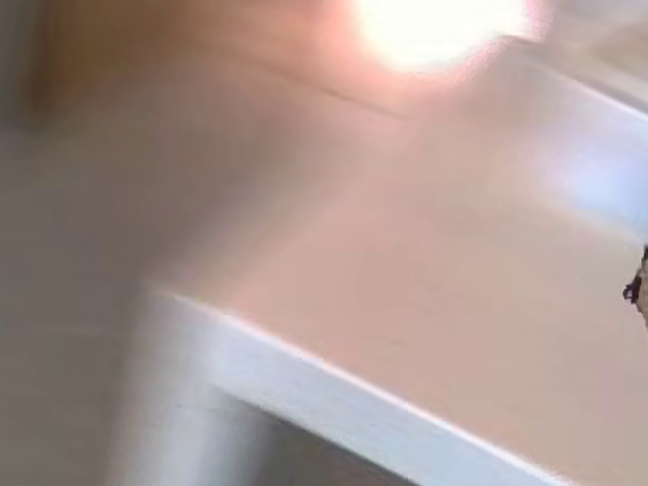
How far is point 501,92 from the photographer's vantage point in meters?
0.722

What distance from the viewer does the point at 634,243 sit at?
1.761 ft

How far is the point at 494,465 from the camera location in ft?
1.160

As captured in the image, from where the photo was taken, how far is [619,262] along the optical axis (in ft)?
1.725
